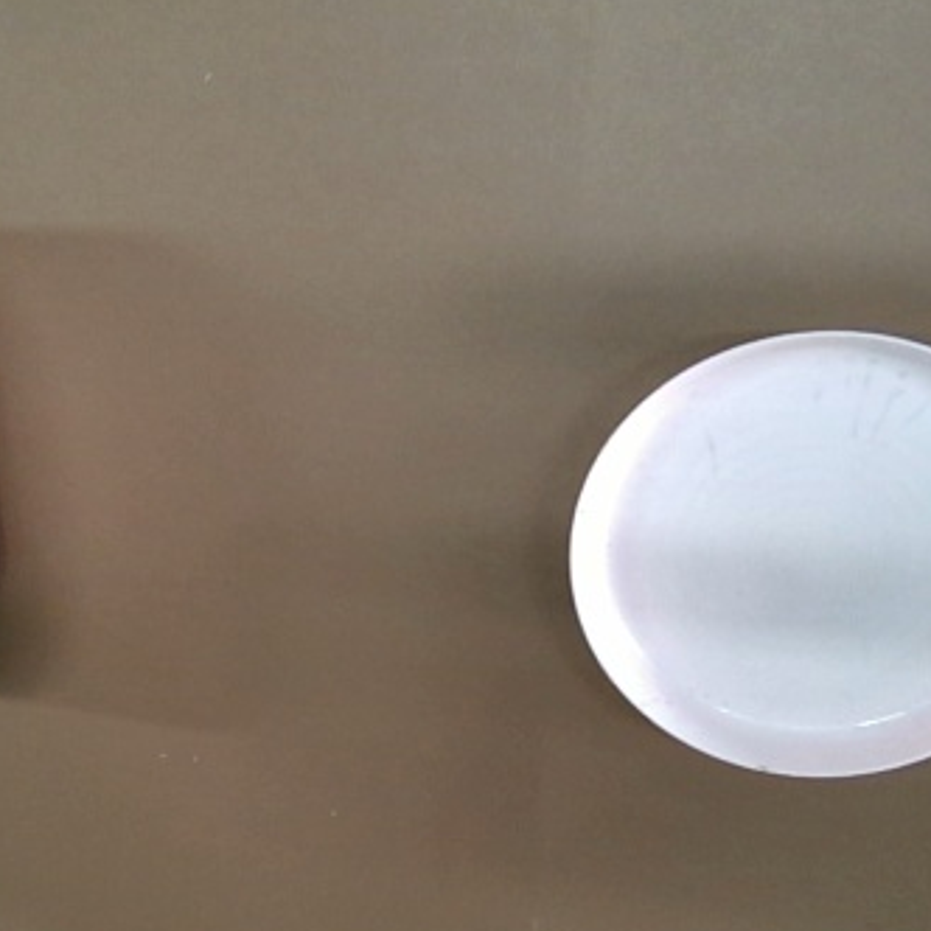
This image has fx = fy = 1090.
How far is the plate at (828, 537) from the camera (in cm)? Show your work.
Real size ≈ 18.2 cm
Edges: (828, 332), (828, 775)
Size in pixels = 775 - 332 = 443 px
Distance = focal length × real size / size in pixels = 1090 × 18.2 / 443 = 44.8 cm
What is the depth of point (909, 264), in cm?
38.4
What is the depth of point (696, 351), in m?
0.422
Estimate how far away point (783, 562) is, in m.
0.439
